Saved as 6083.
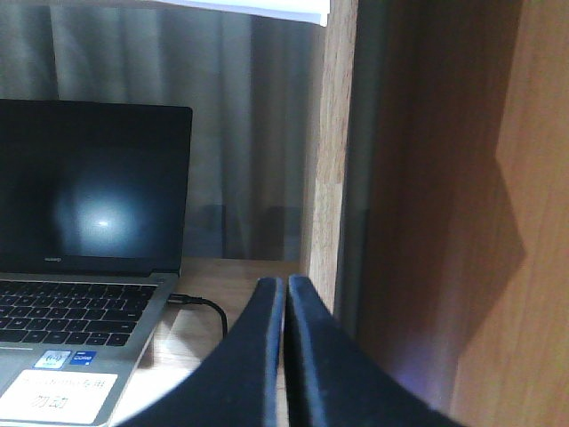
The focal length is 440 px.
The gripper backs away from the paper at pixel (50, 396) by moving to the right.
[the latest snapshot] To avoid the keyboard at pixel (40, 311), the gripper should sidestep right.
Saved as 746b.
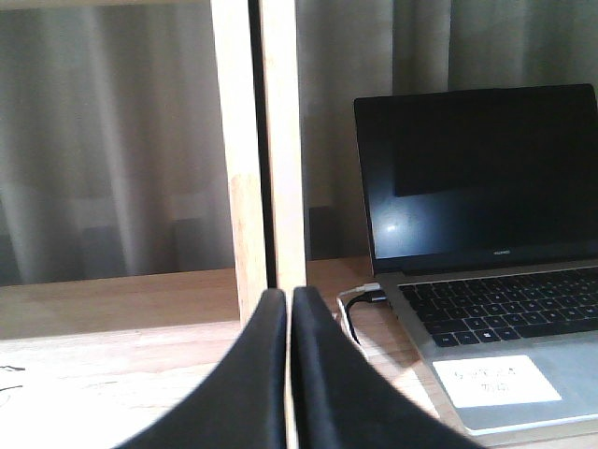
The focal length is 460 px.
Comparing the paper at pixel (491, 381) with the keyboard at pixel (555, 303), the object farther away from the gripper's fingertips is the keyboard.
